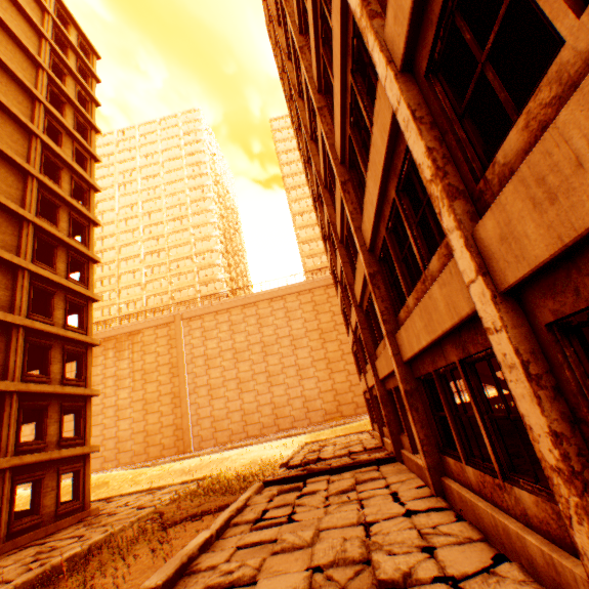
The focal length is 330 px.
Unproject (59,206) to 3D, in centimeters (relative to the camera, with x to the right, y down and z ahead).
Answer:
(-1474, -554, 2060)

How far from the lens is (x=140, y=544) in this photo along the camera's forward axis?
986 cm

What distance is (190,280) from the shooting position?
59.7 m

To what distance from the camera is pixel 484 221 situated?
3.01m

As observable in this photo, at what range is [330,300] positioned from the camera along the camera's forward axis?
148 ft

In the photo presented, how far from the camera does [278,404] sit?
41.5m

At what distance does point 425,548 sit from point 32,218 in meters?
22.2

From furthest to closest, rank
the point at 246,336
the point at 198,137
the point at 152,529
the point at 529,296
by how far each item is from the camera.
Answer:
the point at 198,137 > the point at 246,336 > the point at 152,529 > the point at 529,296

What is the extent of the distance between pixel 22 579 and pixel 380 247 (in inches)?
483

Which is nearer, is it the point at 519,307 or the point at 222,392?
the point at 519,307

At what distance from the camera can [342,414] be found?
40140 millimetres

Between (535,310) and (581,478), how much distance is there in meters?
1.32

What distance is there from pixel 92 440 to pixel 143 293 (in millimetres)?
25534

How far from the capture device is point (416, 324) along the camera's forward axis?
19.4ft

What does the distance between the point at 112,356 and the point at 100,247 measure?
92.8 ft

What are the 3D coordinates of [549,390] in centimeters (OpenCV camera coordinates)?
(214, 81, 275)

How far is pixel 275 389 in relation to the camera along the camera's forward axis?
1660 inches

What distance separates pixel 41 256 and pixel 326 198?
18.6 metres

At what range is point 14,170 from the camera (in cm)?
1791

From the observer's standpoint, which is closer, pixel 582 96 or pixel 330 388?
pixel 582 96

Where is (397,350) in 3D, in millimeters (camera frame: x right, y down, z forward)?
(2479, 1350, 7849)

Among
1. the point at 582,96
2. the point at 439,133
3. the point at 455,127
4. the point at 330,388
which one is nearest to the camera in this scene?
the point at 582,96

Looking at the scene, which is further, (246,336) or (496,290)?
(246,336)
